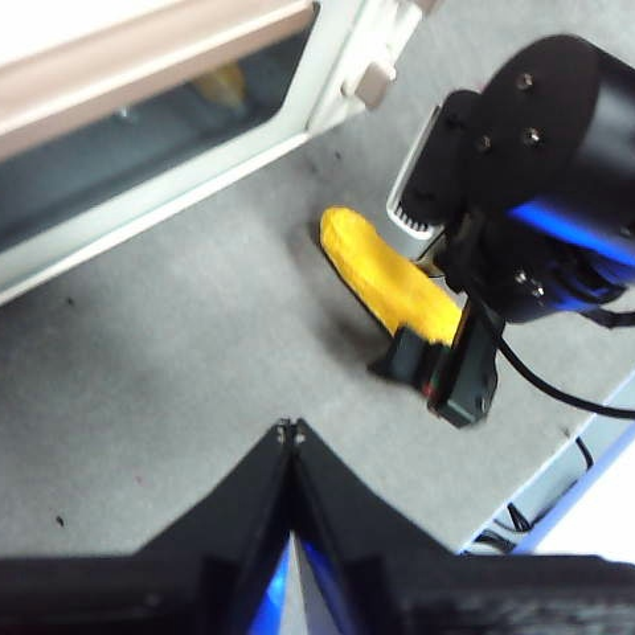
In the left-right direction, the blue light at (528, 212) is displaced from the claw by 8.4cm to the right.
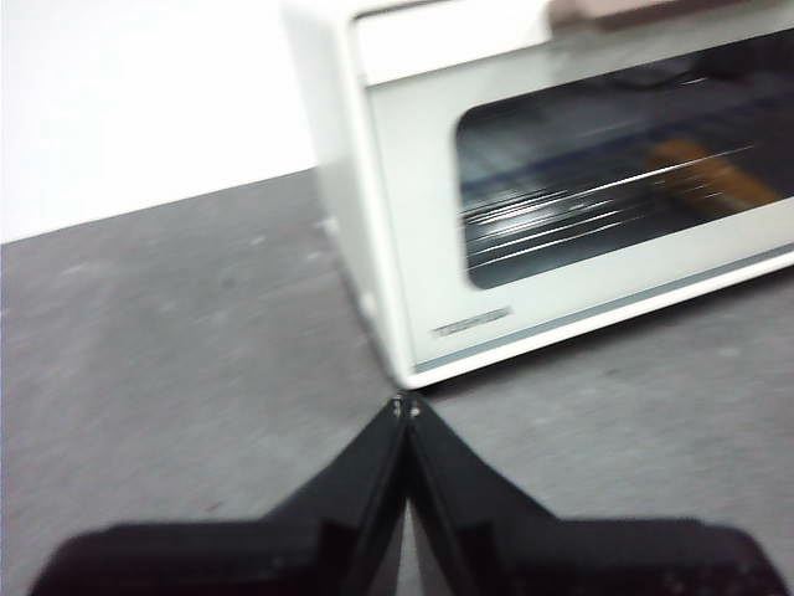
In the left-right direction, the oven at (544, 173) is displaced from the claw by 6.1cm to the right.
